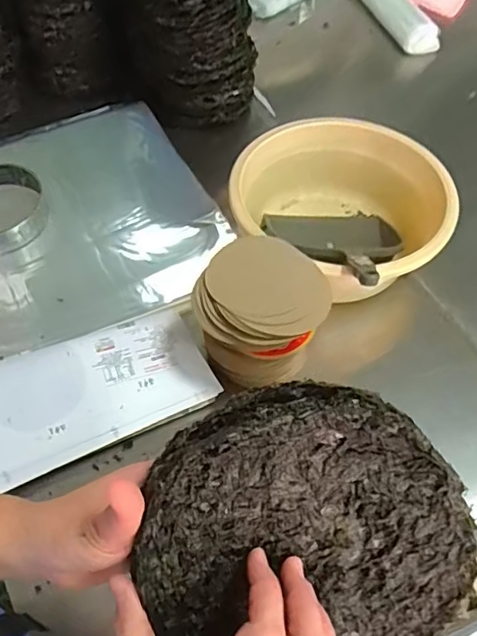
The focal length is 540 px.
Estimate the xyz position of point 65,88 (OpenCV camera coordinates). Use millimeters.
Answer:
(-388, -494, 1237)

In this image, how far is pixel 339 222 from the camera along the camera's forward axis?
106.5cm

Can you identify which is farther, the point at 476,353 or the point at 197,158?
the point at 197,158

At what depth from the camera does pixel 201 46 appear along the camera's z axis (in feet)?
3.530

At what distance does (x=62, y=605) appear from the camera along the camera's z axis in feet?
2.142

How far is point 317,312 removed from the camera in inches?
27.62

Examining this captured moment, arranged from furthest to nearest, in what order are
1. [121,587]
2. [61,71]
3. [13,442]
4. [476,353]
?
[61,71] > [476,353] > [13,442] > [121,587]

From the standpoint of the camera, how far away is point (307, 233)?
3.482ft

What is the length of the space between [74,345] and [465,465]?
604 millimetres

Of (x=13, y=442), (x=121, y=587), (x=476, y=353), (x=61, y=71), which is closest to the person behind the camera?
(x=121, y=587)

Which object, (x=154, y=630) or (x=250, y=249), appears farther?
(x=250, y=249)

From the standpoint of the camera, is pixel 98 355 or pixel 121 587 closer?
pixel 121 587

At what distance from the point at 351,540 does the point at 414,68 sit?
4.835ft

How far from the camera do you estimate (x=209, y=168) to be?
52.74 inches

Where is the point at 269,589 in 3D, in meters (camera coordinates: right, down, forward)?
(0.015, 0.142, 0.267)

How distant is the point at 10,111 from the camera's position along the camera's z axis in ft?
3.947

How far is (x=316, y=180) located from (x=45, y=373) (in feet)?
2.117

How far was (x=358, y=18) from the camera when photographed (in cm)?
155.6

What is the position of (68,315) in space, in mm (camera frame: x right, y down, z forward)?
(-289, 1, 889)

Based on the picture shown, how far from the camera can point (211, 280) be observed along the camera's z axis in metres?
0.723

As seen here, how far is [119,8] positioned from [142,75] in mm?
130

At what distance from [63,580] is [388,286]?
774mm
